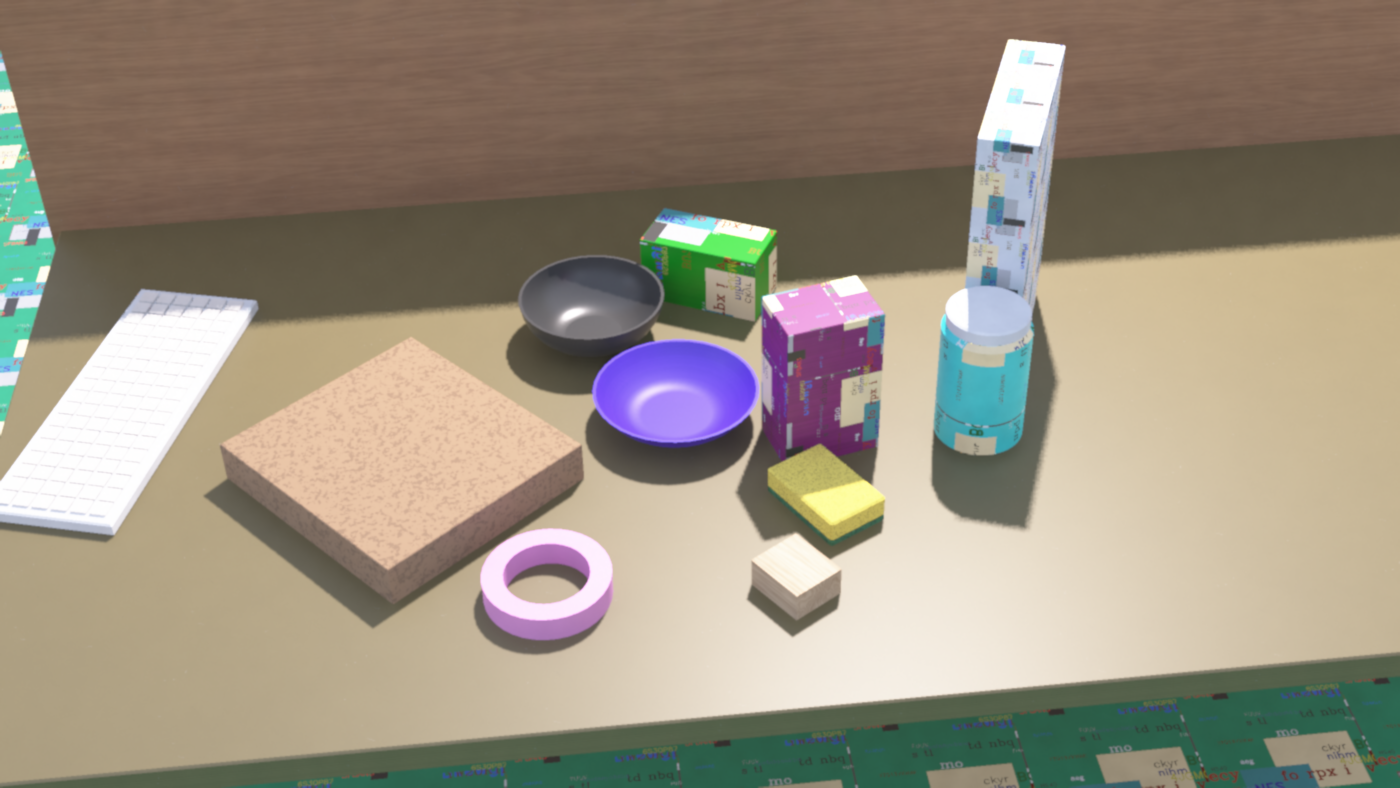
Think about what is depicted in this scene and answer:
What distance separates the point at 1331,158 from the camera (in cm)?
217.7

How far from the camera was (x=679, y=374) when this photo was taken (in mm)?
1857

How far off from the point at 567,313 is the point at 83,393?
0.49m

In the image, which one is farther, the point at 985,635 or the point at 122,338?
the point at 122,338

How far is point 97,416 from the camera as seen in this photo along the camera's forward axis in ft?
5.94

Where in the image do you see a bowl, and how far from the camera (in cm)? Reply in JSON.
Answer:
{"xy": [676, 392], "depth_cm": 184.5}

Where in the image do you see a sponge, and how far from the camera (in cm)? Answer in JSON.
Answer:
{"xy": [826, 494], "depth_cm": 168.5}

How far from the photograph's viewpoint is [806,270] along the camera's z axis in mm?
2015

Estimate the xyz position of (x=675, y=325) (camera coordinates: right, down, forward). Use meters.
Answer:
(-0.025, -0.071, 1.940)

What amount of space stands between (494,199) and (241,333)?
13.87 inches

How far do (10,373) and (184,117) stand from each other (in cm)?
106.1

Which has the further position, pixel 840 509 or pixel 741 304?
pixel 741 304

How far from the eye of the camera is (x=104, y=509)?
170.3 cm

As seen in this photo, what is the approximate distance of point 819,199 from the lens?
2127mm

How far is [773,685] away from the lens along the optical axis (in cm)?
154.1

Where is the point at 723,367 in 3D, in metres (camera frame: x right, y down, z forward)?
(0.023, -0.026, 1.846)

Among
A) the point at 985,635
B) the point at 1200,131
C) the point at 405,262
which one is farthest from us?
the point at 1200,131

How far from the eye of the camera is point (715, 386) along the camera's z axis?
1843 millimetres

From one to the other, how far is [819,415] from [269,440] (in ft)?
1.68
